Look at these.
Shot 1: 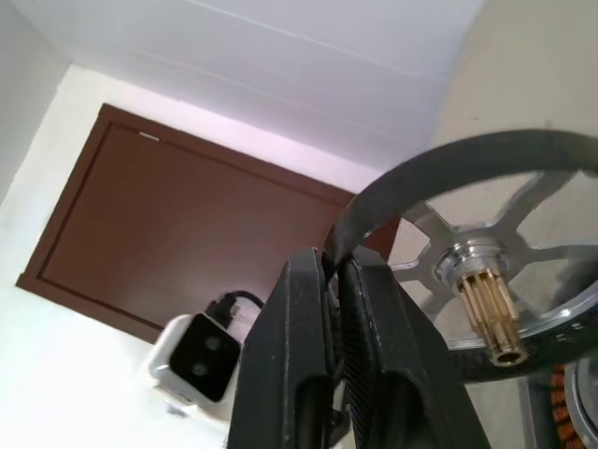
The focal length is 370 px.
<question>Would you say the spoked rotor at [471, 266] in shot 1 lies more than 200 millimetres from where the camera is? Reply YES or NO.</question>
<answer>NO.</answer>
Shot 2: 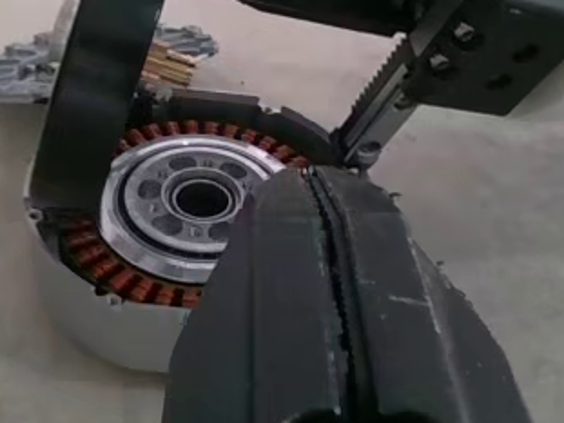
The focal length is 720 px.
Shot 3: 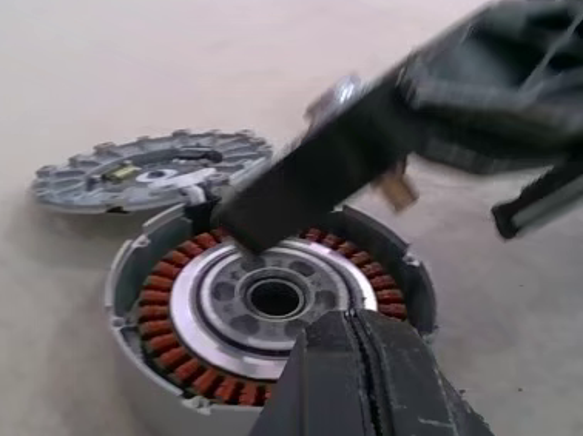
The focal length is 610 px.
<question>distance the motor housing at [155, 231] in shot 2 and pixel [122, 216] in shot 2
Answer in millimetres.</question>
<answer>9 millimetres.</answer>
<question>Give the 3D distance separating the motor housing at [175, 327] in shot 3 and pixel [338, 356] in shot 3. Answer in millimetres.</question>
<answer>87 millimetres.</answer>
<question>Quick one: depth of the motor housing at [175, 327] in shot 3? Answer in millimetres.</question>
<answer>155 millimetres.</answer>
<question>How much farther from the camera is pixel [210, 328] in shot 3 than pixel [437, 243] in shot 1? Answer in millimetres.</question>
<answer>61 millimetres.</answer>
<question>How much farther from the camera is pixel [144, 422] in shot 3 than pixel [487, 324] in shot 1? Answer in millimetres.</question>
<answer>76 millimetres.</answer>
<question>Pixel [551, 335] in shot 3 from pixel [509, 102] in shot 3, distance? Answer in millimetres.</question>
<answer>133 millimetres.</answer>
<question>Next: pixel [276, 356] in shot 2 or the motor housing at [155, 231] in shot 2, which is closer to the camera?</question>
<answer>Pixel [276, 356] in shot 2.</answer>
